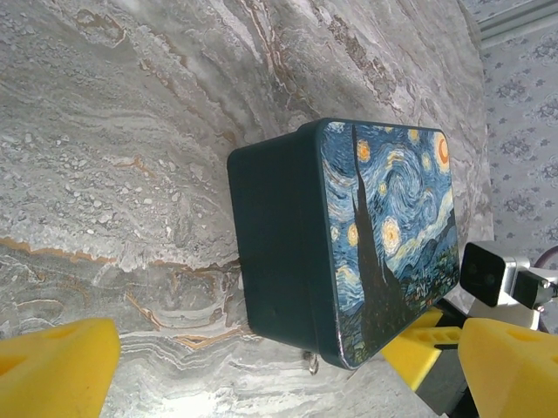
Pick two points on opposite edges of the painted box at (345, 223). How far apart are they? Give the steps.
Actual span ≈ 12.6 cm
Edges: (333, 120), (363, 361)
Span in the image = sqrt((363 - 333)^2 + (361 - 120)^2) = 243 px
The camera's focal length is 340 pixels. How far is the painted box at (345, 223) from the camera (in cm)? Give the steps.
Distance = focal length * actual span / span in the image = 340 * 12.6 / 243 = 17.6 cm
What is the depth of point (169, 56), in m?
0.19
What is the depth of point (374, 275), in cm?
19.0
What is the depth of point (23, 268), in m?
0.14
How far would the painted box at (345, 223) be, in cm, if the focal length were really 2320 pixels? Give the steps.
Distance = focal length * actual span / span in the image = 2320 * 12.6 / 243 = 120.3 cm
